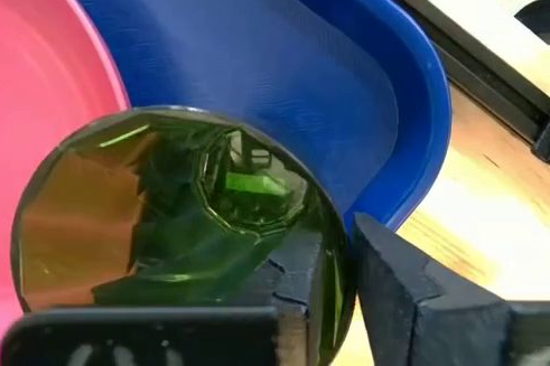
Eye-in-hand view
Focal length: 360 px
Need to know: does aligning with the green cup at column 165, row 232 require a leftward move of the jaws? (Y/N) Y
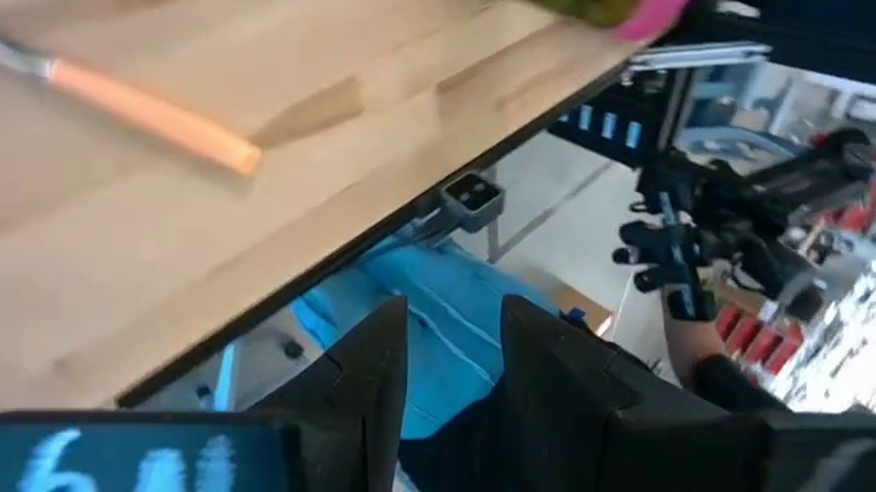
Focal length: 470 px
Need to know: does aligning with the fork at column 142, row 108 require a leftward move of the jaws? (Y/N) Y
